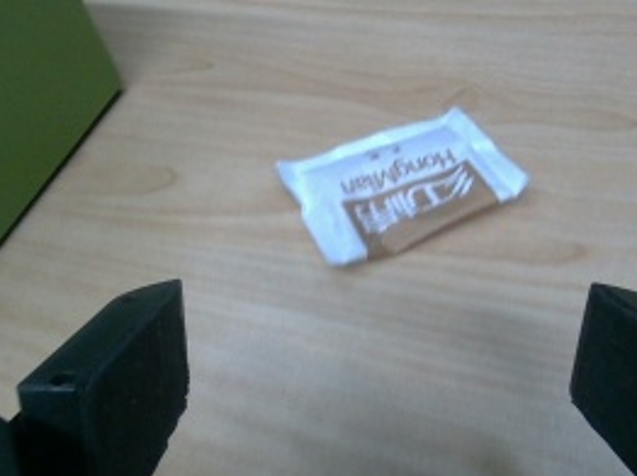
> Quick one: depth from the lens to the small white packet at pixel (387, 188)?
6.7 in.
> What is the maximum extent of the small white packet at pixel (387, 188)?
2.7 in.
